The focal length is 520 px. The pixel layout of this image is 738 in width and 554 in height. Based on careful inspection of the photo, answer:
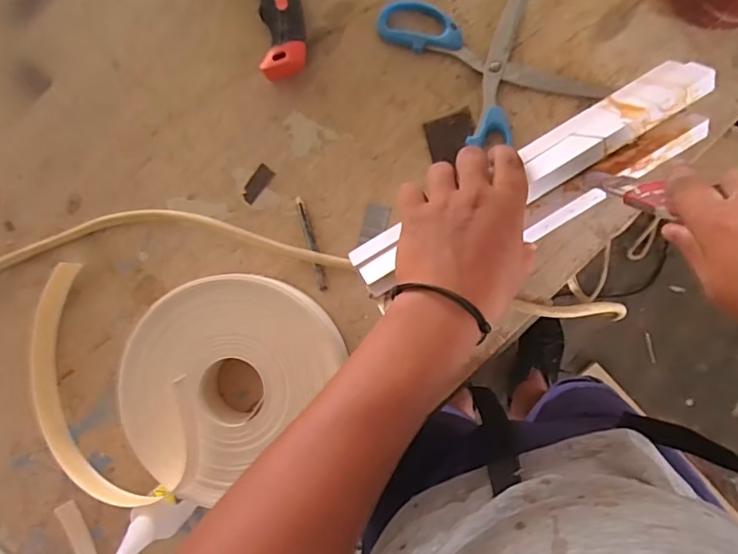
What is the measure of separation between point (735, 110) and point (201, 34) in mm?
445

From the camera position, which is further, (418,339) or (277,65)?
(277,65)

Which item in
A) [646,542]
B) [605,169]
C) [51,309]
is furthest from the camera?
[51,309]

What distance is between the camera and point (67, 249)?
453 millimetres

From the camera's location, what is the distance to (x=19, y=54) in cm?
46.0

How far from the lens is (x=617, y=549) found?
27.2 cm

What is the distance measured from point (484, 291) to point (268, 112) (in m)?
0.253

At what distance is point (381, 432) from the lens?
27.4cm

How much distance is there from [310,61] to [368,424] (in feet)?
1.042

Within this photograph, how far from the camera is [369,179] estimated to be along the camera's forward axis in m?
0.438

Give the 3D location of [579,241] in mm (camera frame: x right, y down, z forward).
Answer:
(168, -29, 423)

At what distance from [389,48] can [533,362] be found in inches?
35.05

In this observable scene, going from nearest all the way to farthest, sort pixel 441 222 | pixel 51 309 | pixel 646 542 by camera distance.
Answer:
1. pixel 646 542
2. pixel 441 222
3. pixel 51 309

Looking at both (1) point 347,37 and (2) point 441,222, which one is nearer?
(2) point 441,222

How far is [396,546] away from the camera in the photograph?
408 mm

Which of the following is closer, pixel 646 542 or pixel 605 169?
pixel 646 542

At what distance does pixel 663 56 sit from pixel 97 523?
61.7 centimetres

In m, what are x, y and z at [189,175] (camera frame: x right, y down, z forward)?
(-0.157, -0.089, 0.444)

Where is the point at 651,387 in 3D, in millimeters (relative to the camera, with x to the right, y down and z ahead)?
(656, 257, 1243)

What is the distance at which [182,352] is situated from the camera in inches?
15.52

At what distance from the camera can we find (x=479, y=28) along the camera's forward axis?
43.0 centimetres

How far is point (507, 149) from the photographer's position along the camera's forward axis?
14.49 inches

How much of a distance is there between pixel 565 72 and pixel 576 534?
0.340m
